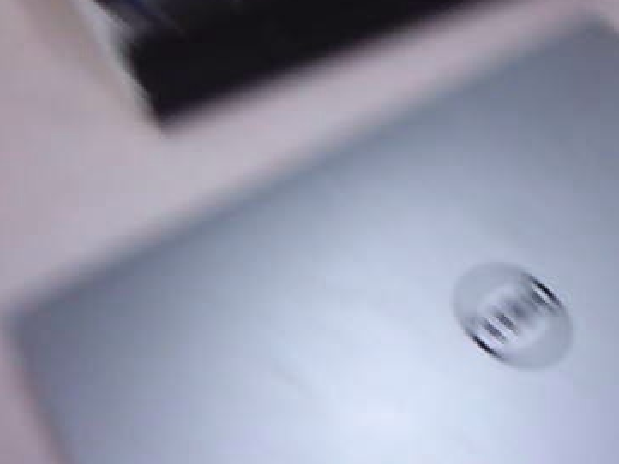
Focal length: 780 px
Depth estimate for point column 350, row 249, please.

Estimated at 313 millimetres.

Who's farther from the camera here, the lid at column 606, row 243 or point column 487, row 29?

Farther: point column 487, row 29

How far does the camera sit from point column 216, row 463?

Somewhere near 269 millimetres.

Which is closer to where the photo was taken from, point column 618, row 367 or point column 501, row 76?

Closer: point column 618, row 367

